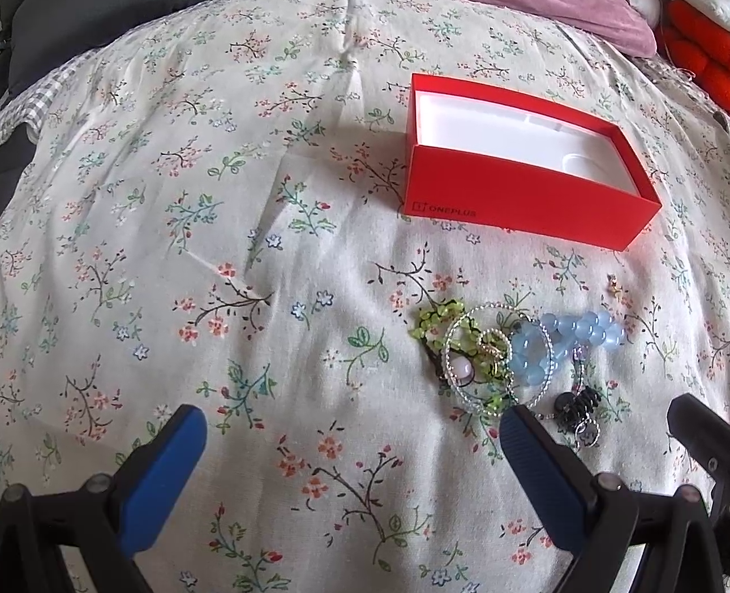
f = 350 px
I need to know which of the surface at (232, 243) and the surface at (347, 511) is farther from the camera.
the surface at (232, 243)

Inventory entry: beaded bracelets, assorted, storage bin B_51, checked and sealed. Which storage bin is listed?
Bin B_51

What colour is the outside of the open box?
Bright red

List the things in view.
An open box, beaded bracelets, a floral cloth, gripper fingers, and some pink, red and dark fabric at the edges.

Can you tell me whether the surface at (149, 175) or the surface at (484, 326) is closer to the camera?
the surface at (484, 326)

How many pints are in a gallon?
There are eight pints in a gallon.

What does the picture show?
A gripper is positioned over a floral-patterned cloth on which lie an open box and a small pile of beaded jewellery.

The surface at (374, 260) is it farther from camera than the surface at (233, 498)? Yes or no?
yes

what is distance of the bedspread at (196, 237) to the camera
203 mm

